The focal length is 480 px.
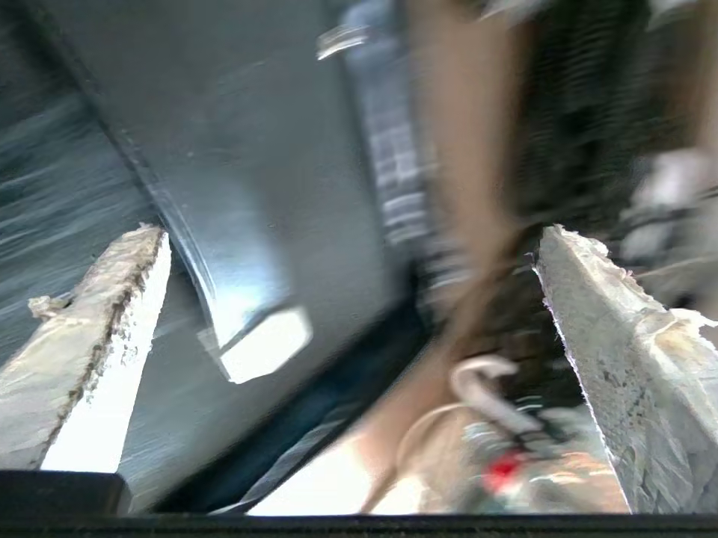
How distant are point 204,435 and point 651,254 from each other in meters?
0.710

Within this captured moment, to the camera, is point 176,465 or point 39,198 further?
point 176,465

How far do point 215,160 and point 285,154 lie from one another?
52 mm

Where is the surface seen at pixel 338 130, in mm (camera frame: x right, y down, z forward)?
(-16, -97, 343)

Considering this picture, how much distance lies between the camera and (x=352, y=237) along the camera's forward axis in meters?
0.396

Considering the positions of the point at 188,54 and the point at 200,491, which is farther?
the point at 200,491

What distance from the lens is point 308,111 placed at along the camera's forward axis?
0.319 metres

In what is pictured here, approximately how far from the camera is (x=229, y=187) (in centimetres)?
30.0

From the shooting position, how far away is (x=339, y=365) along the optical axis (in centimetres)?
45.2

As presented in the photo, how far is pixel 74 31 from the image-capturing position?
0.210m

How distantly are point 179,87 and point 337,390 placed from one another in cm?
30.9

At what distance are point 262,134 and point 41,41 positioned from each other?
0.421ft

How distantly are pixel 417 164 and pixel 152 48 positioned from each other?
238mm

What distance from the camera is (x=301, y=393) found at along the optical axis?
1.405 ft

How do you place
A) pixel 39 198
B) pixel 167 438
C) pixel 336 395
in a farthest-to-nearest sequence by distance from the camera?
pixel 336 395 > pixel 167 438 > pixel 39 198

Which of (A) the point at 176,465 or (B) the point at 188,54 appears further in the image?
(A) the point at 176,465

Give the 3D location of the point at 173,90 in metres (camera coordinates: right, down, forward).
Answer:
(-0.100, -0.096, 0.252)

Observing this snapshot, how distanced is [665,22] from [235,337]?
19.67 inches

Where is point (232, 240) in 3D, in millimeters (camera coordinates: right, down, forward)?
(-85, -18, 318)

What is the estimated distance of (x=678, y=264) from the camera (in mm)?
851

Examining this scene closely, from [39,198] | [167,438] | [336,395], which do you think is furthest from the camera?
[336,395]

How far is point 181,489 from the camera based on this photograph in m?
0.371

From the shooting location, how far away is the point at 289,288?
371mm
